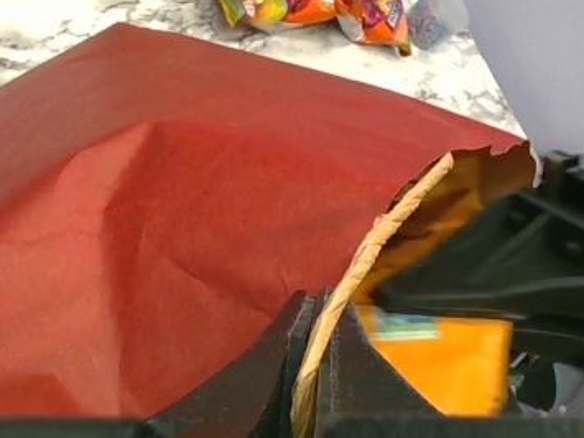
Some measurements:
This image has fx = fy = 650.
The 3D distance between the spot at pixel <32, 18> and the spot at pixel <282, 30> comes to 9 in.
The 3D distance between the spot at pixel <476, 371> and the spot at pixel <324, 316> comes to 5 in.
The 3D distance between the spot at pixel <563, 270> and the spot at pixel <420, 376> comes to 3 in.
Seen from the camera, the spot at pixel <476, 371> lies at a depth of 9 in.
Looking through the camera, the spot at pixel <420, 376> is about 9 in away.
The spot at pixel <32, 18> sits 18 in from the camera.
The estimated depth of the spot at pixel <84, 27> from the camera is 19 in.
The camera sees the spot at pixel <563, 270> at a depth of 9 in.
